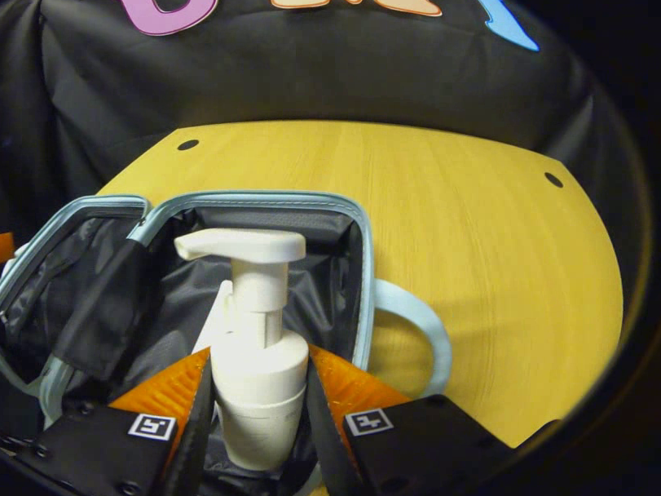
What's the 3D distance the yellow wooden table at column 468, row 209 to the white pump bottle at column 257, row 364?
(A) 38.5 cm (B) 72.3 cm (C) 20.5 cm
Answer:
A
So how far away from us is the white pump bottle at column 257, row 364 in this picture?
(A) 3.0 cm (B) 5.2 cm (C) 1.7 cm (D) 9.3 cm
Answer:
D
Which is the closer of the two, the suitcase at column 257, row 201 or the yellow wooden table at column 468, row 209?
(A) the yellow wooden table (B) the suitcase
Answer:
B
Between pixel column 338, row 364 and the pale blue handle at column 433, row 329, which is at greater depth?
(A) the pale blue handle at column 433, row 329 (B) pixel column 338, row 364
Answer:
A
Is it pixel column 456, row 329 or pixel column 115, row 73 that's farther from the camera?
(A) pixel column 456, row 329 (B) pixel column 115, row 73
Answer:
B
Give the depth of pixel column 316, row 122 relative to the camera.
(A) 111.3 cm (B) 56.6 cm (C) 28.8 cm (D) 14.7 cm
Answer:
B
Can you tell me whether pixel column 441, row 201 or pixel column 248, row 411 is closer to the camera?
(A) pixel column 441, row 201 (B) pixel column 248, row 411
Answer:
B
